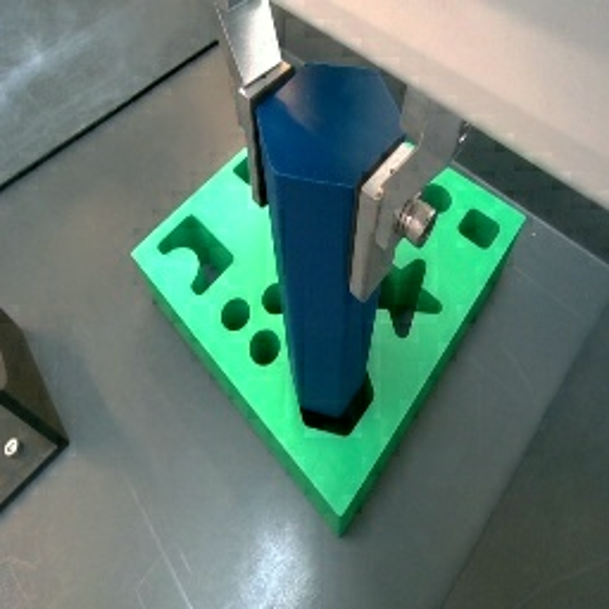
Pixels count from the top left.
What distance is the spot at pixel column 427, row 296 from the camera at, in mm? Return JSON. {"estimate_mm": 273}
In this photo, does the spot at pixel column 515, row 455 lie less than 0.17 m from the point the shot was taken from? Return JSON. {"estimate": false}
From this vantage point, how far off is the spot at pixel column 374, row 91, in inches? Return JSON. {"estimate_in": 5.3}
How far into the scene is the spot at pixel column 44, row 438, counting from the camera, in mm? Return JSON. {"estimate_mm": 290}
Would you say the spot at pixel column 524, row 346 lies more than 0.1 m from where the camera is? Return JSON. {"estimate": true}
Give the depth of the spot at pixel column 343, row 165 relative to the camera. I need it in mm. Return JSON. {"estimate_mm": 118}
